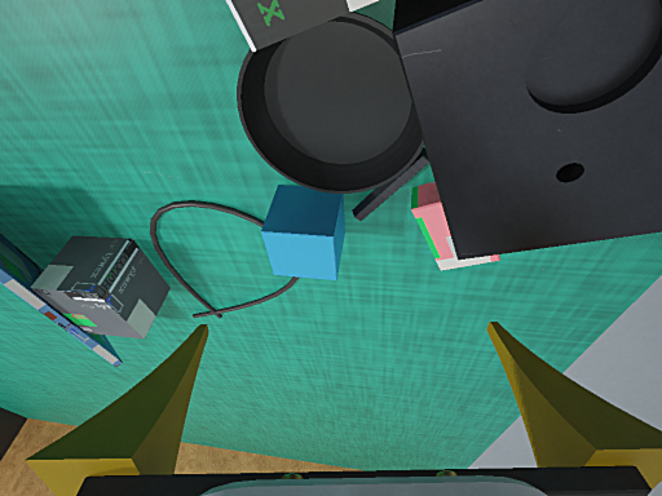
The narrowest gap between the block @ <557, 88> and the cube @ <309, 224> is 6 centimetres.
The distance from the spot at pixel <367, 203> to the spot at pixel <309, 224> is 3 centimetres.
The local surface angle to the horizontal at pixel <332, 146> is 0 degrees.
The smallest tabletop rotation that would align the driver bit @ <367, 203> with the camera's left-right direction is 57 degrees.
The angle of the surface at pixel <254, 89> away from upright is 29 degrees.
